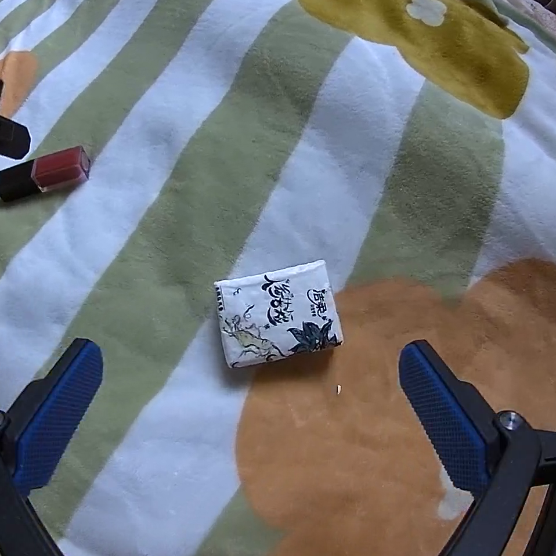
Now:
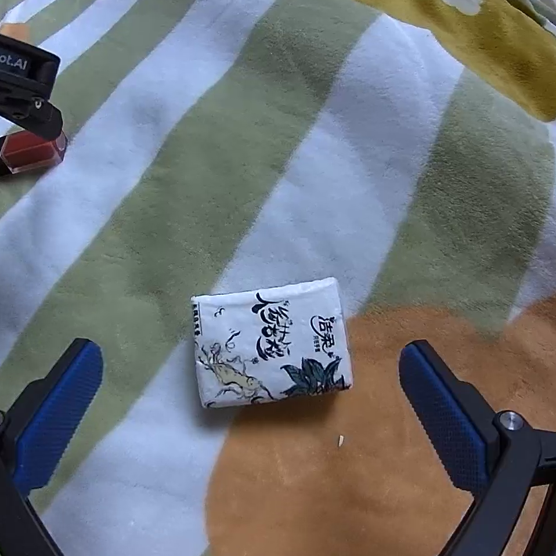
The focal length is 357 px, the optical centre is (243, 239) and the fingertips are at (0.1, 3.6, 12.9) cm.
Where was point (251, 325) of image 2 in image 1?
[262, 299]
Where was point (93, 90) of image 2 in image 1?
[108, 116]
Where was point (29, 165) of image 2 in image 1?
[58, 184]
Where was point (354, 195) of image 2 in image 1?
[335, 195]
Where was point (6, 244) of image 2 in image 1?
[45, 253]
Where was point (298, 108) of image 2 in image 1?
[286, 126]
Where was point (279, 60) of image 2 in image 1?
[268, 84]
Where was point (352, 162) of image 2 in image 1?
[333, 168]
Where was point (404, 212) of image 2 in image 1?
[376, 206]
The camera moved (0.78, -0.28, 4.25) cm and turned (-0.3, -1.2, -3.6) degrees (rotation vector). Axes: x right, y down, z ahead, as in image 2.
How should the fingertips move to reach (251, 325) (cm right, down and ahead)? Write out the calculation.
Same point in image 1: (262, 299)
Lens distortion: small
Without the rotation = (262, 299) rotated by (0.3, 1.2, 3.6) degrees = (266, 298)
Parallax in y = 298 - 325 = -27 px
Pixels from centre = 298 - 239 = 59 px
Depth = (focal length × move down - pixels from centre × move ahead) / parallax = (357 × (-0.28) - 59 × 4.25) / (-27) = (-99.96 - 250.75) / (-27) = -350.71 / (-27) = 13.0 cm
Right of the camera = (x - centre x) × depth / focal length = (251 - 243) × 13.0 / 357 = 0.3 cm
Down from the camera = (y - centre y) × depth / focal length = (325 - 239) × 13.0 / 357 = 3.1 cm
Offset = (right, down, depth) - fingertips = (0.3, 3.1, 13.0) - (0.1, 3.6, 12.9) = (0.2, -0.5, 0.1) cm
Is that point where the fingertips would close? yes
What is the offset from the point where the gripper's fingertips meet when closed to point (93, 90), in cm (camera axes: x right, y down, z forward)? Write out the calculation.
Same point in image 1: (108, 116)
Lens distortion: too large to triangulate
Depth ≈ 21.1 cm
Right of the camera ≈ -10.1 cm
Down from the camera ≈ -10.0 cm
Offset = (right, down, depth) - fingertips = (-10.1, -10.0, 21.1) - (0.1, 3.6, 12.9) = (-10.2, -13.6, 8.2) cm
Is that point where the fingertips would close? no
